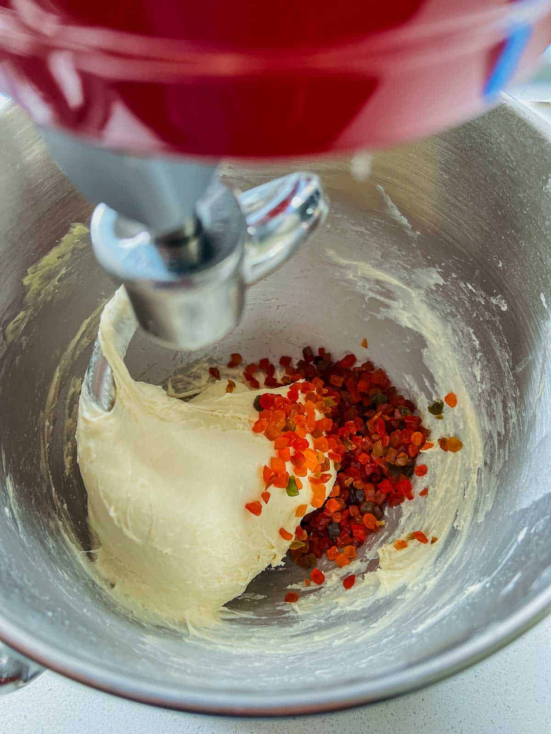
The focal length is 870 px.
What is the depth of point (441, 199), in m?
0.373
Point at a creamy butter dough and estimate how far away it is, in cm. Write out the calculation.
Pixel: (176, 486)
Edges: (109, 302), (220, 604)
Size in the image = √((220 − 109)² + (604 − 302)²) = 322 px
Real size ≈ 14.0 cm
Distance = focal length × real size / size in the image = 870 × 14.0 / 322 = 37.8 cm
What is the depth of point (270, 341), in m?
0.458
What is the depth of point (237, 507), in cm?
39.3
